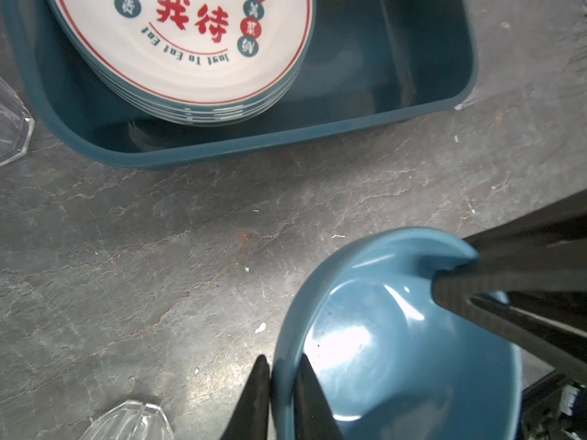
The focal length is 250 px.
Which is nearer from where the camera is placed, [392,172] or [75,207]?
[75,207]

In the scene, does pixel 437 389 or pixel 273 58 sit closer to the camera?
pixel 437 389

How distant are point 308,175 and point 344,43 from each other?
146 mm

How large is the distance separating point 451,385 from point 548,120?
450 mm

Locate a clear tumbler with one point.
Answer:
(135, 422)

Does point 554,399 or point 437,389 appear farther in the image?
point 554,399

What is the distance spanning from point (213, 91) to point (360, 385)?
0.703 ft

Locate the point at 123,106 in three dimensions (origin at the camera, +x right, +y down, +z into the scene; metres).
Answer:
(-0.144, -0.089, 0.202)

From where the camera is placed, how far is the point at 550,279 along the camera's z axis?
9.2cm

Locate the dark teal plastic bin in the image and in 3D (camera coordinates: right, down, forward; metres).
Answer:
(276, 140), at (-0.013, -0.052, 0.173)

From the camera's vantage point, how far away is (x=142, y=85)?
0.575 ft

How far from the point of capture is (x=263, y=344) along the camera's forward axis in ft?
0.757

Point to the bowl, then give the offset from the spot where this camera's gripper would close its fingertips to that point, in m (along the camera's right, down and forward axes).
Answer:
(409, 343), offset (0.067, 0.010, 0.041)

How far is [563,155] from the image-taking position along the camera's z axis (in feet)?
1.291

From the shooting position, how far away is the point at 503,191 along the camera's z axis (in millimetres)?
347

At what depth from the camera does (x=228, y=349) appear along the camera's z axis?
0.220 meters

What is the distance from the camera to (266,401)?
0.069 metres

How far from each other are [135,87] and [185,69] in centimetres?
4.5

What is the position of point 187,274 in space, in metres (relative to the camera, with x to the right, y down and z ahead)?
(-0.095, 0.046, 0.214)

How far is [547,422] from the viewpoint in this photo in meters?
0.321
